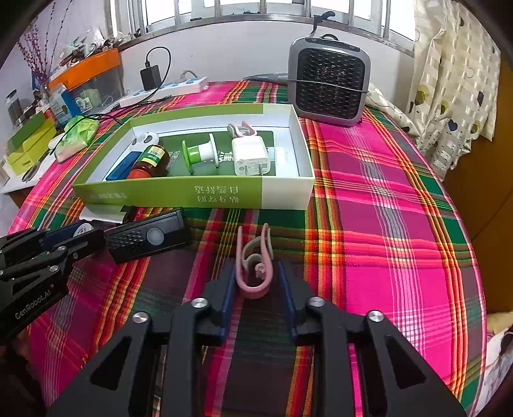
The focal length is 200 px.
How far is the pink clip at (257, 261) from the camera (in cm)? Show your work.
Physical size ~ 2.1 cm
Edge pixels: (235, 261), (271, 261)
Size in pixels = 271 - 235 = 36 px
Depth = focal length * physical size / size in pixels = 200 * 2.1 / 36 = 11.7 cm
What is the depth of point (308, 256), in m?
0.133
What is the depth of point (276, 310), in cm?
11.0
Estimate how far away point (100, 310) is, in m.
0.102
